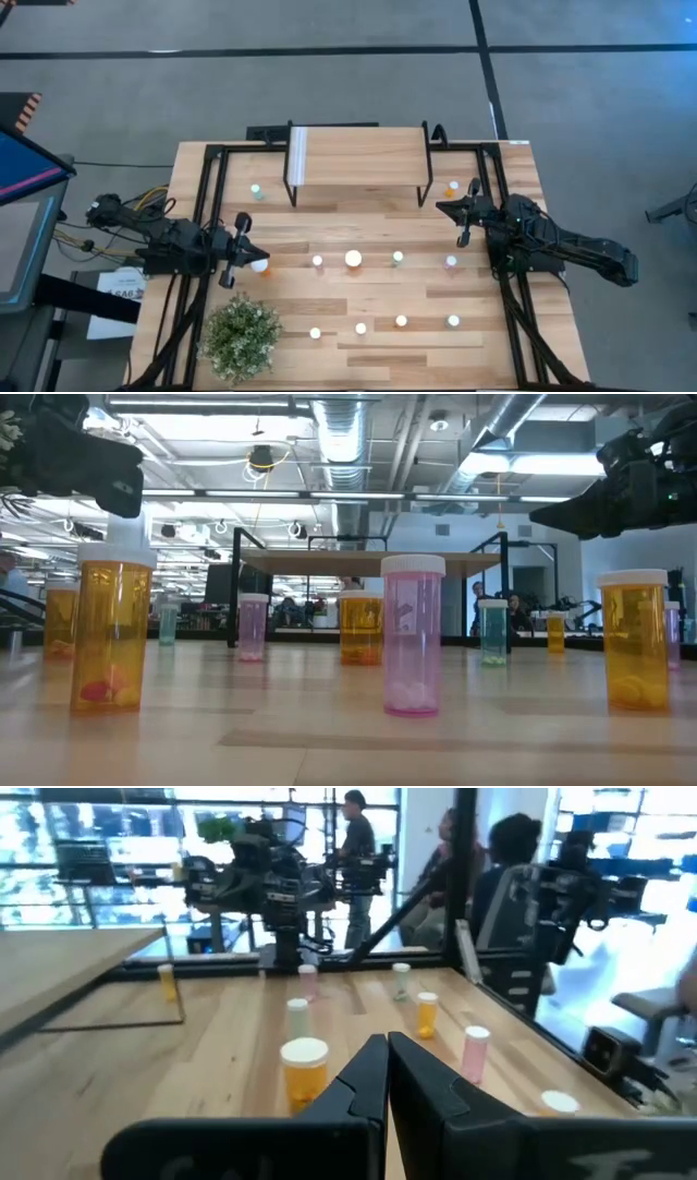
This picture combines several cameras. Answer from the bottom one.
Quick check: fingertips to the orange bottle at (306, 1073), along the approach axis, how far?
7 inches
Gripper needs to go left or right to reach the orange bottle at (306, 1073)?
left
